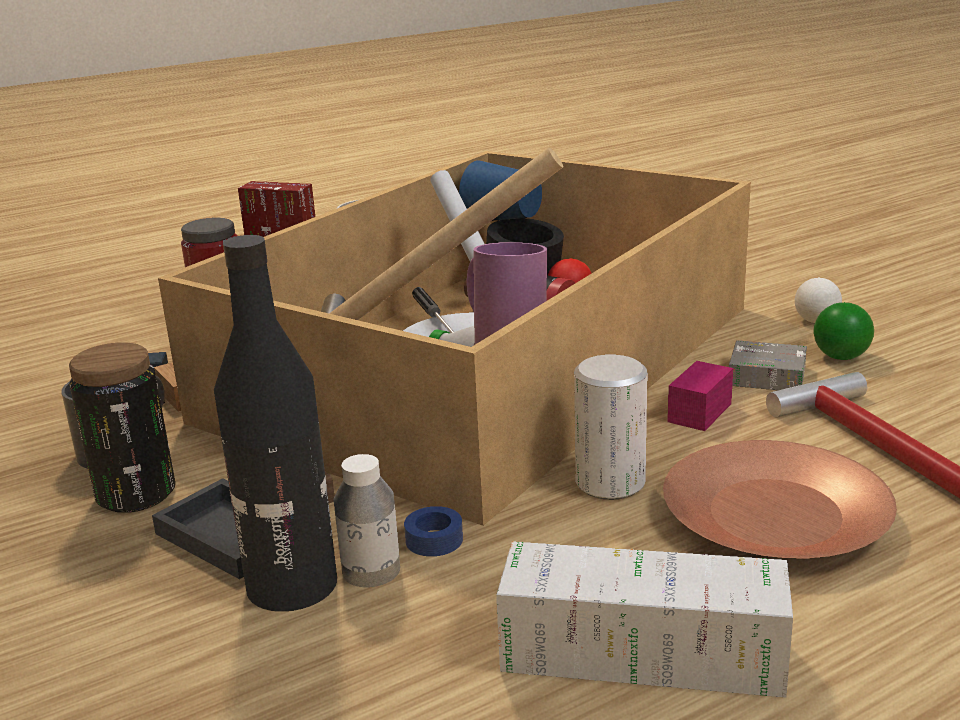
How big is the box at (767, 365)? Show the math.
True size ≈ 8.0 cm
Edges: (729, 362), (804, 369)
Apparent size = √((804 − 729)² + (369 − 362)²) = 75 px
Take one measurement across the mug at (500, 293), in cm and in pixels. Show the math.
True size ≈ 7.8 cm
Edges: (468, 293), (546, 293)
Apparent size = 546 − 468 = 78 px
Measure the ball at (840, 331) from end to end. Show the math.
True size ≈ 6.4 cm
Edges: (814, 331), (873, 331)
Apparent size = 873 − 814 = 59 px
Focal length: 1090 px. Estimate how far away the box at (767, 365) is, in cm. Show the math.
Depth = focal length × true size / apparent size = 1090 × 8.0 / 75 = 116.3 cm
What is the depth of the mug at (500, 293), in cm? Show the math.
Depth = focal length × true size / apparent size = 1090 × 7.8 / 78 = 109.0 cm
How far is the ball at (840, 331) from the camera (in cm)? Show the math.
Depth = focal length × true size / apparent size = 1090 × 6.4 / 59 = 118.2 cm
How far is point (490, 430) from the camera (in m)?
0.96
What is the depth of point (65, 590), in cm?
92.6
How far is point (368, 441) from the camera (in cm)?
103.5
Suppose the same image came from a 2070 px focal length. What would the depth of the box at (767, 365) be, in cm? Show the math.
Depth = focal length × true size / apparent size = 2070 × 8.0 / 75 = 220.8 cm
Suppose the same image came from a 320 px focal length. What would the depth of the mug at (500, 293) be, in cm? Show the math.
Depth = focal length × true size / apparent size = 320 × 7.8 / 78 = 32.0 cm
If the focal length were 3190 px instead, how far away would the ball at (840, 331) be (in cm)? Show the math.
Depth = focal length × true size / apparent size = 3190 × 6.4 / 59 = 346.0 cm
